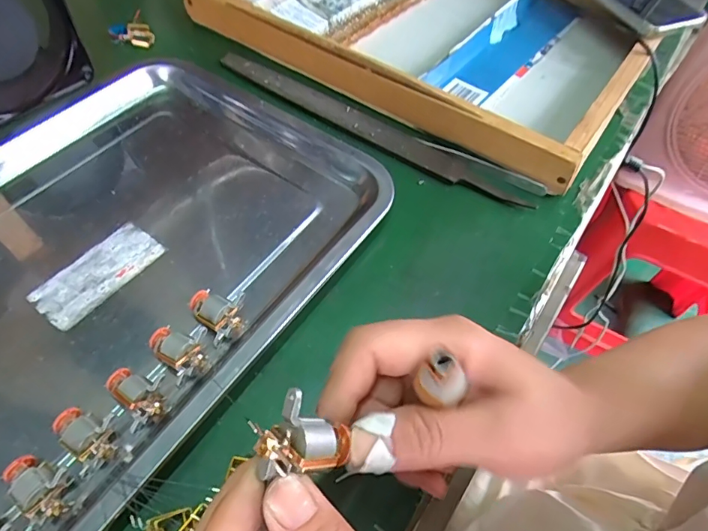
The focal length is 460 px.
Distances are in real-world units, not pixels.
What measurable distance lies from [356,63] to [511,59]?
25.9 centimetres

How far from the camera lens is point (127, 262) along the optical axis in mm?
304

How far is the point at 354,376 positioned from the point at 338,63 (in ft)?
1.025

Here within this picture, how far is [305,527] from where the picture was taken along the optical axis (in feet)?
0.447

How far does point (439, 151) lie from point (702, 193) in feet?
2.093

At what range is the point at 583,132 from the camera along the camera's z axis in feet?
1.132

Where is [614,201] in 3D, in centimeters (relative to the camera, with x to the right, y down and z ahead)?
(48.9, -12.0, 87.0)

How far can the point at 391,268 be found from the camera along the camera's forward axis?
31.5 cm

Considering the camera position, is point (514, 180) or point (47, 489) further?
point (514, 180)

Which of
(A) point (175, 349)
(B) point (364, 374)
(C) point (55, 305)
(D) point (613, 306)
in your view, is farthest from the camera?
(D) point (613, 306)

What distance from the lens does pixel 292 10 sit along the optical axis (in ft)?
1.452

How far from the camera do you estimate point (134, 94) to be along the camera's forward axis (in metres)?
0.397

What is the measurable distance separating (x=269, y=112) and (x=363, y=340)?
0.853 ft

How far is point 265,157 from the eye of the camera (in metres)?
0.370

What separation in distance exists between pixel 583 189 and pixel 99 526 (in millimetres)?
382

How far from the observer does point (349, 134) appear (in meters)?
0.386

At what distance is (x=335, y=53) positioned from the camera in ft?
1.295

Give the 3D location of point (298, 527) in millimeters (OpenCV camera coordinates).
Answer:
(-16, 77, 136)

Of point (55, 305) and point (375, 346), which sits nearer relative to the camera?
point (375, 346)

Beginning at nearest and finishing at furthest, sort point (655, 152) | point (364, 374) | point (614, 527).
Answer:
point (364, 374) < point (614, 527) < point (655, 152)

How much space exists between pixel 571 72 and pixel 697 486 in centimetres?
37.6

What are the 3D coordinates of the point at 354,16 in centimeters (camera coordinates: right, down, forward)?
(0.0, -24.8, 46.2)

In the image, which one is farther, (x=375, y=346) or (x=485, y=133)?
(x=485, y=133)
